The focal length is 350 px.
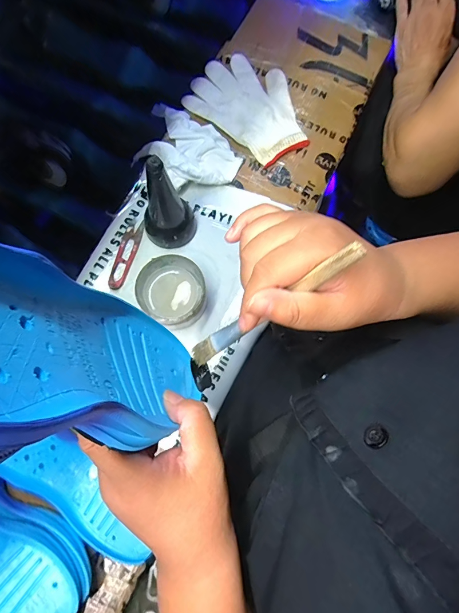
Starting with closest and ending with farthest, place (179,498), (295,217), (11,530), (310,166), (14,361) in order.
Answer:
(14,361)
(179,498)
(295,217)
(11,530)
(310,166)

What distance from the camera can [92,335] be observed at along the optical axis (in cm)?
19.5

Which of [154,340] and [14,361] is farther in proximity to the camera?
[154,340]

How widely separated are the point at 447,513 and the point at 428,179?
0.436 m

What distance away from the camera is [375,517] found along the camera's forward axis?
16.5 centimetres

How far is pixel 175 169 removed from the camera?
46.7 cm

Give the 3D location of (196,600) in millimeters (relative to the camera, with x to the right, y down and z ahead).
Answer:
(-20, 177, 210)

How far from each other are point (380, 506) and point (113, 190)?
559mm

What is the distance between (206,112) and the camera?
1.734 ft

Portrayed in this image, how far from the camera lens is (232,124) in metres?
0.520

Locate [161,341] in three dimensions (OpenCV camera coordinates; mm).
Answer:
(-51, 26, 263)

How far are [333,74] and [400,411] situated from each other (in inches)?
23.10

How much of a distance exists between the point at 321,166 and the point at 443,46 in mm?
290

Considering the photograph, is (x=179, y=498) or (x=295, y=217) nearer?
(x=179, y=498)

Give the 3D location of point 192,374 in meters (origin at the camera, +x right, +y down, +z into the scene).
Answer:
(-0.030, 0.055, 0.282)

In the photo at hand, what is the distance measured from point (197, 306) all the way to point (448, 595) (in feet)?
1.045

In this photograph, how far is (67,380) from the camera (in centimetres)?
15.1

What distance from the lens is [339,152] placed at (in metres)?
0.535

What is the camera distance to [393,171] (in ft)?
1.596

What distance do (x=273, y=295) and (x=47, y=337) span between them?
0.118m

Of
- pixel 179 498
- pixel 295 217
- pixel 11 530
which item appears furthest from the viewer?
pixel 11 530

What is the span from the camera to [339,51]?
0.579m

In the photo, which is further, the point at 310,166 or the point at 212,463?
the point at 310,166
